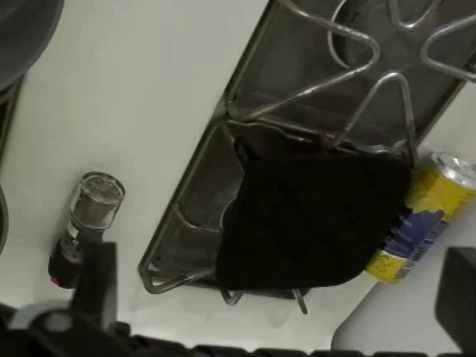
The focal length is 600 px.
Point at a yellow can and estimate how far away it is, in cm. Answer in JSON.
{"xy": [423, 217], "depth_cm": 60.3}
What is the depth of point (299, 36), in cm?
50.3
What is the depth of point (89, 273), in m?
0.137
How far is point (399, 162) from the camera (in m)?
0.569
